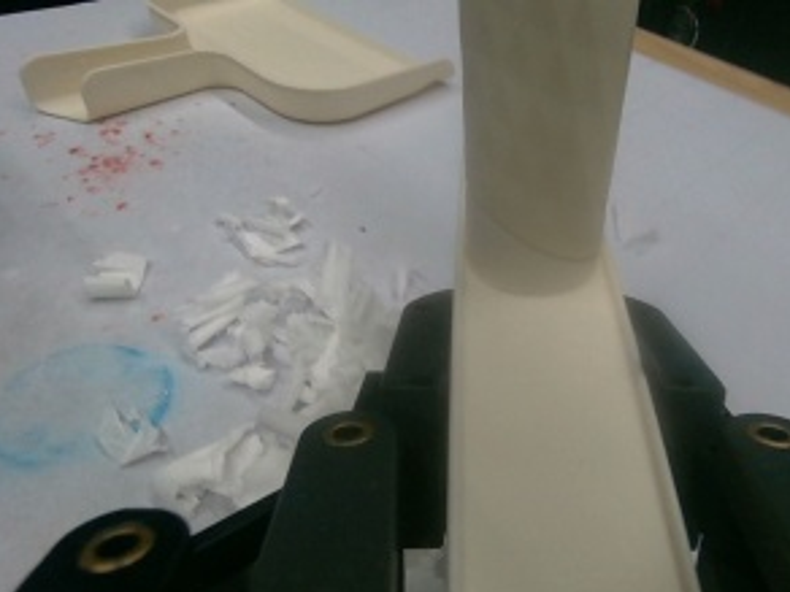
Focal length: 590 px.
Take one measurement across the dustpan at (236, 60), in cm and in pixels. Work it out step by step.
True size ≈ 19.3 cm
Endpoints: (33, 60), (447, 60)
Size in pixels = 447 - 33 = 414 px
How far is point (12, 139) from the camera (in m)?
0.256
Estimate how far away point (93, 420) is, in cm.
16.9
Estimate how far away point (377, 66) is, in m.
0.340
